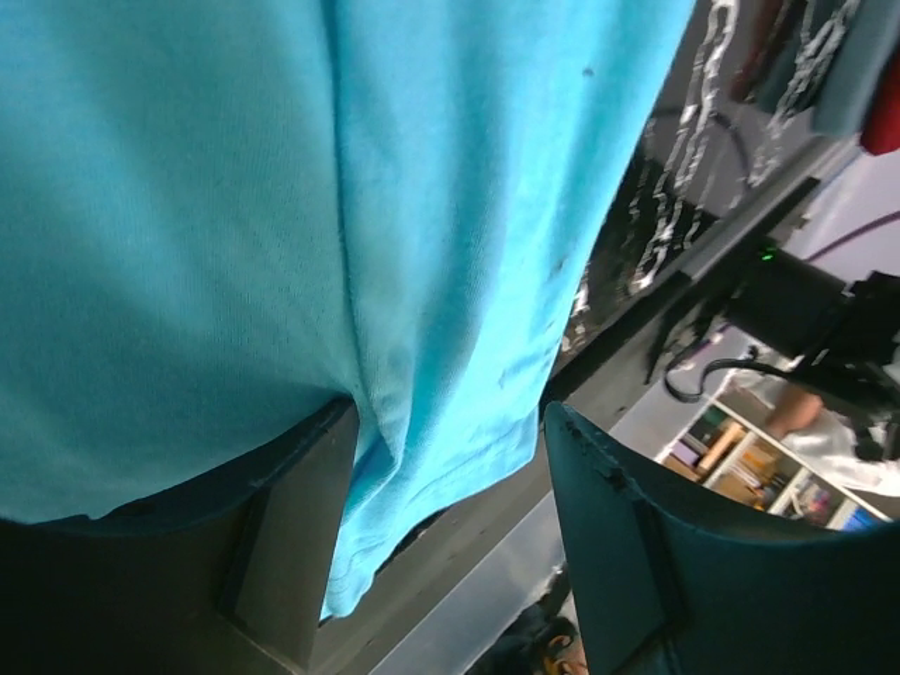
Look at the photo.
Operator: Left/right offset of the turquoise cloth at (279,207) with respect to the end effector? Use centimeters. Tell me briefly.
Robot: Around 2.9 centimeters to the left.
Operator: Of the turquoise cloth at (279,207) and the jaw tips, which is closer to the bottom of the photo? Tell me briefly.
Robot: The jaw tips are nearer the bottom of the photo than the turquoise cloth at (279,207).
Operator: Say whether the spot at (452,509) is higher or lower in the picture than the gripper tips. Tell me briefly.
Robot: The spot at (452,509) is lower in the picture.
